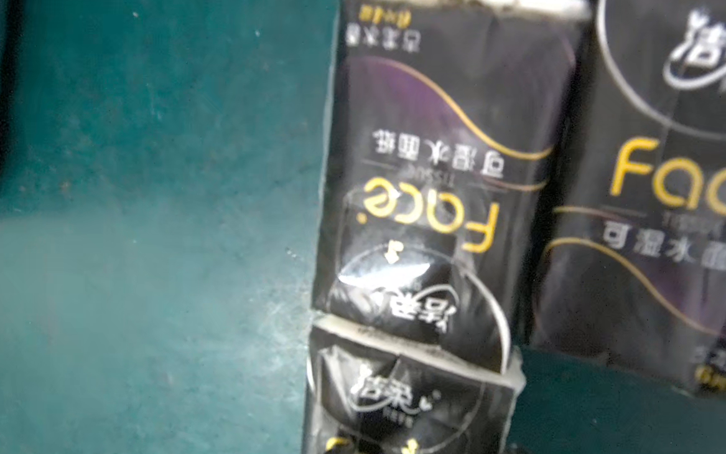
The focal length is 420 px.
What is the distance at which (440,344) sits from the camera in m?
0.083

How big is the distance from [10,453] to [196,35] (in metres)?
0.175

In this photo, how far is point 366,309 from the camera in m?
0.088

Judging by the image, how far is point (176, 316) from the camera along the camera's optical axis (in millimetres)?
139

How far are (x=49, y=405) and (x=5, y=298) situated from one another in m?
0.040

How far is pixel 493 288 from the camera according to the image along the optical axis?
76 mm

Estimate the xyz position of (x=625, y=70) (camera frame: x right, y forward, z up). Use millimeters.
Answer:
(43, 66, 24)

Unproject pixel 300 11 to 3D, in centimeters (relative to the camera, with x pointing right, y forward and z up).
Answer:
(-1.5, 11.0, 5.0)

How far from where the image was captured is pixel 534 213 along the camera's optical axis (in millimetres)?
74

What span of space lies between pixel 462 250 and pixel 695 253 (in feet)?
0.127

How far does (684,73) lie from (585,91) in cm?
1.4

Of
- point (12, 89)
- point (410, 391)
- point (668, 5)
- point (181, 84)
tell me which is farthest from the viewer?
point (12, 89)

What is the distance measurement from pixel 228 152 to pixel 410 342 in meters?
0.073

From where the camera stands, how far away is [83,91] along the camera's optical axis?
0.451 feet

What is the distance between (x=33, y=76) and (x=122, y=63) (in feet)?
0.116

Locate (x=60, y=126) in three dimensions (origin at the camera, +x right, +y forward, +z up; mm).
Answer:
(-94, 143, 29)

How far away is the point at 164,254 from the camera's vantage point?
5.37 inches

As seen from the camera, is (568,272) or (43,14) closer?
(568,272)

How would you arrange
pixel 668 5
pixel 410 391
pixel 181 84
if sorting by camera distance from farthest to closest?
pixel 181 84
pixel 410 391
pixel 668 5

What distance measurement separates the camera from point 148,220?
13.7cm

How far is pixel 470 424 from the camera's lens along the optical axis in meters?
0.083

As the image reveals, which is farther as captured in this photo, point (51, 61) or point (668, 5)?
point (51, 61)
